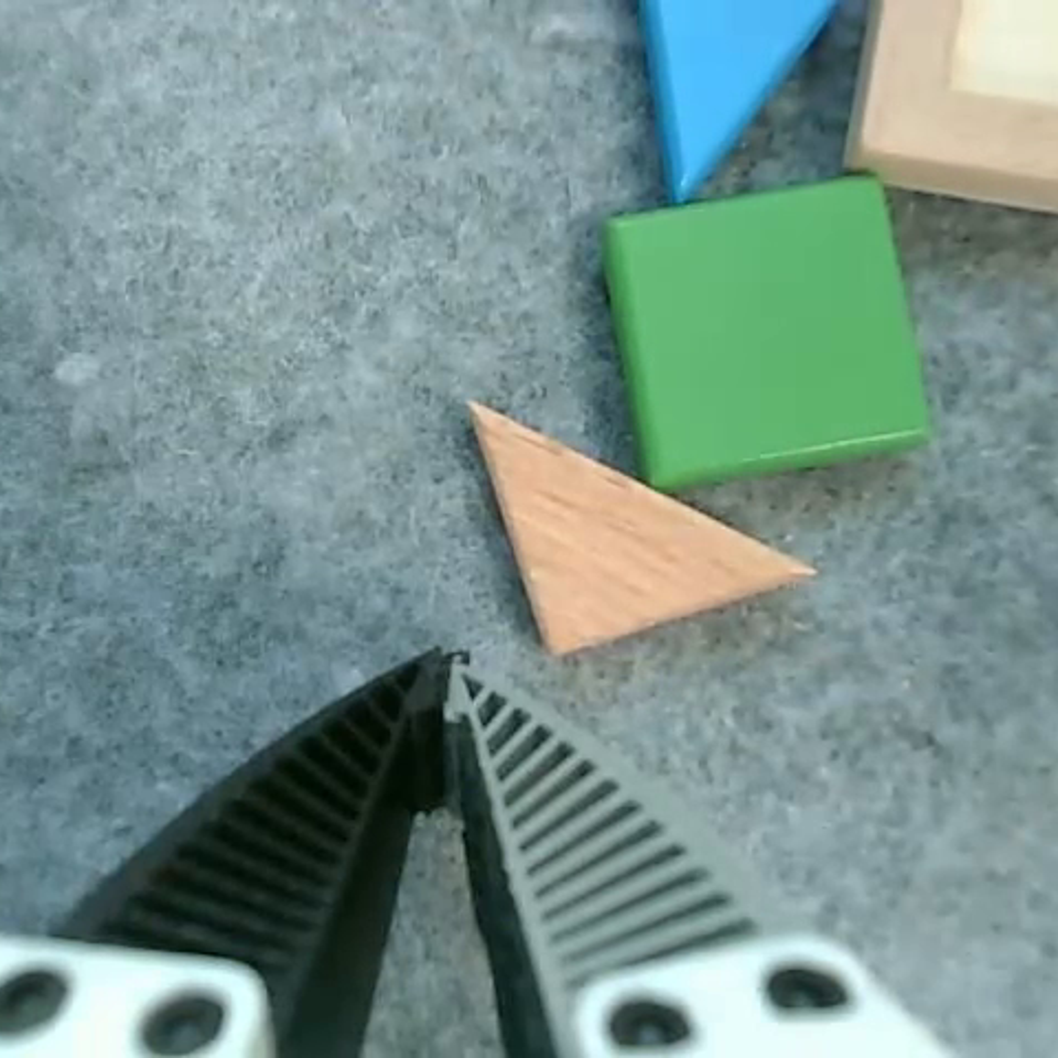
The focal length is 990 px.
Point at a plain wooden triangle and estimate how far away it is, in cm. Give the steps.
Position in the image: (622, 541)
Endpoints: (560, 654), (643, 485)
Size in the image = √((643 - 560)² + (654 - 485)²) = 188 px
Physical size ≈ 2.4 cm
Distance = focal length · physical size / size in the image = 990 · 2.4 / 188 = 12.6 cm
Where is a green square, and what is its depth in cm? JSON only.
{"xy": [765, 329], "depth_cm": 12.6}
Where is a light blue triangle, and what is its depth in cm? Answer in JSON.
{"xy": [721, 67], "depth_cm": 12.9}
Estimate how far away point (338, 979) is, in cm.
8.9
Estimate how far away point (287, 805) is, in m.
0.098
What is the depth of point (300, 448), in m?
0.138
